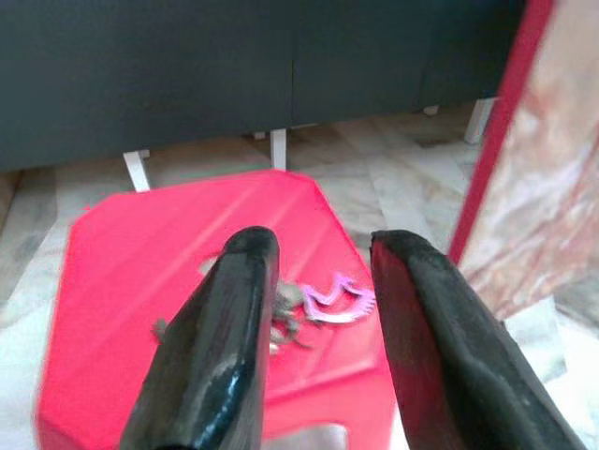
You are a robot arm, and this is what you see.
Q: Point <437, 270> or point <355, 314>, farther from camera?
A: Point <355, 314>.
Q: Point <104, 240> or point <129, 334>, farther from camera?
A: Point <104, 240>.
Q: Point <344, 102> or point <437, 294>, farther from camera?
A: Point <344, 102>.
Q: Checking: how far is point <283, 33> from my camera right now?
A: 81.6 cm.
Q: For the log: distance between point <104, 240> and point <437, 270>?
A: 35.4 cm.
